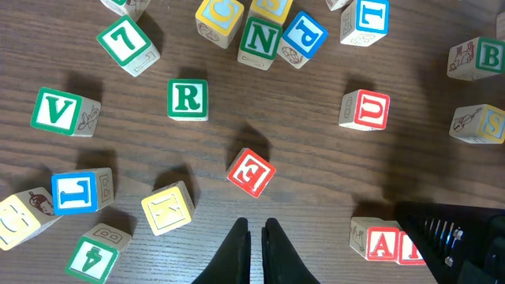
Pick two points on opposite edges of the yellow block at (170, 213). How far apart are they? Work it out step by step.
Actual span ≈ 3.2 cm
Edges: (160, 189), (176, 227)
Span in pixels = √((176 − 160)² + (227 − 189)²) = 41 px
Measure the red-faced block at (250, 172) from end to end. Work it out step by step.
Actual span ≈ 3.2 cm
Edges: (234, 161), (267, 184)
Span in pixels = √((267 − 234)² + (184 − 161)²) = 40 px
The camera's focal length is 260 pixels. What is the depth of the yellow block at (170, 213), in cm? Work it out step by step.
Depth = focal length × actual span / span in pixels = 260 × 3.2 / 41 = 20.3 cm
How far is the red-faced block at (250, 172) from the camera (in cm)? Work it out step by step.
Depth = focal length × actual span / span in pixels = 260 × 3.2 / 40 = 20.8 cm
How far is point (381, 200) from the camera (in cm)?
25.1
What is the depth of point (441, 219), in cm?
18.7
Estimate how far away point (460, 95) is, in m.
0.263
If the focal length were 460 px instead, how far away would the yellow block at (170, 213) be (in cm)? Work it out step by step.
Depth = focal length × actual span / span in pixels = 460 × 3.2 / 41 = 35.9 cm
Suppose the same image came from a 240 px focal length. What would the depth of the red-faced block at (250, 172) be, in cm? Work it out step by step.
Depth = focal length × actual span / span in pixels = 240 × 3.2 / 40 = 19.2 cm
